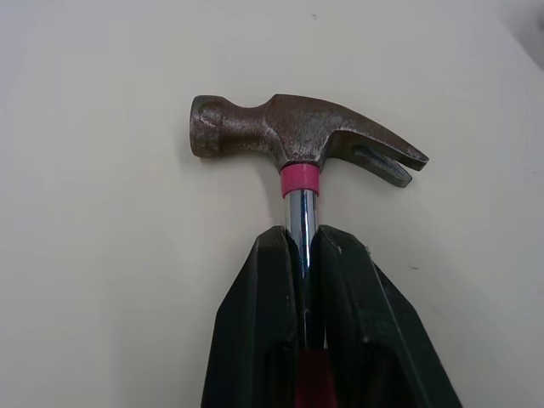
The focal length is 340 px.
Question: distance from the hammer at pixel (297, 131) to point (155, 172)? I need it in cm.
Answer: 4.9 cm

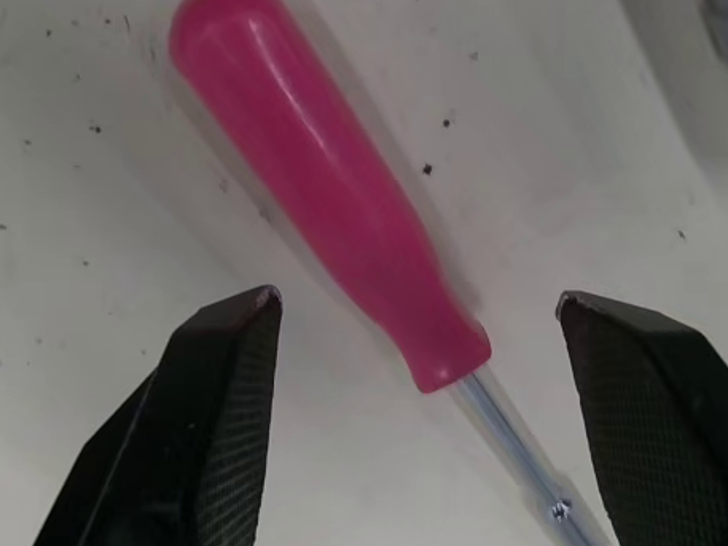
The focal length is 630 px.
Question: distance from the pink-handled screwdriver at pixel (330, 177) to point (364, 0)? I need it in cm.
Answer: 3.1 cm

